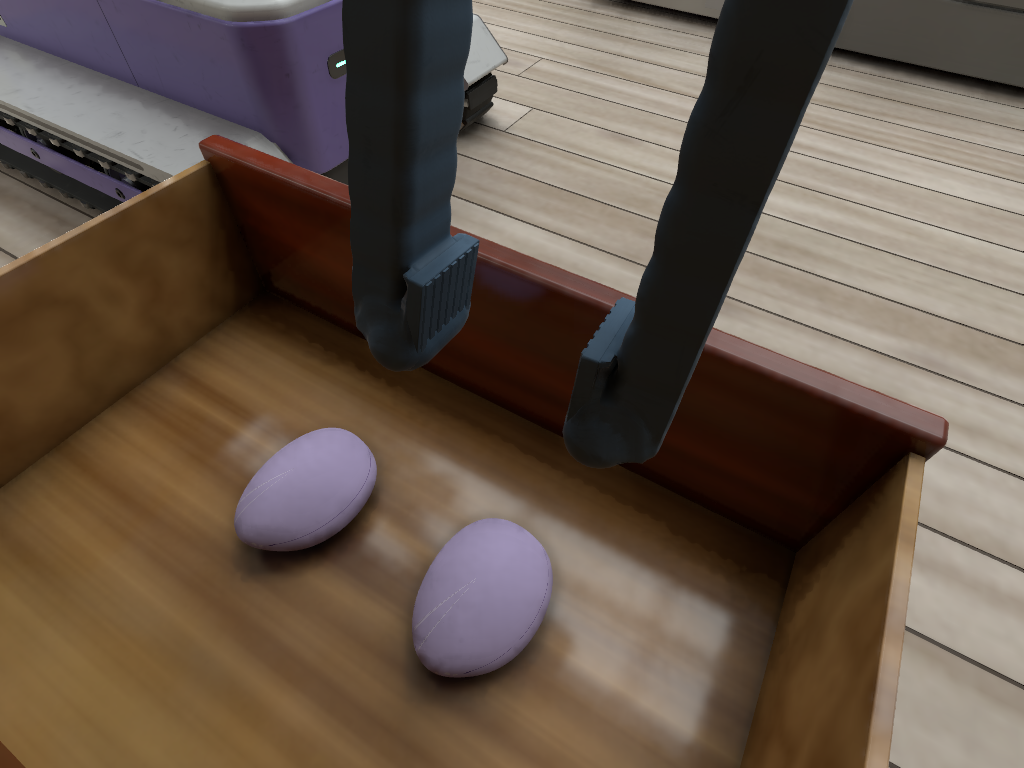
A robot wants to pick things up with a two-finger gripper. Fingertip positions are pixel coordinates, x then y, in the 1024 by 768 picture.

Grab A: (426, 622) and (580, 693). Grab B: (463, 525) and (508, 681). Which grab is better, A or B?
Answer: B

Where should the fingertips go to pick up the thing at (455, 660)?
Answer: [[418, 561], [551, 649]]

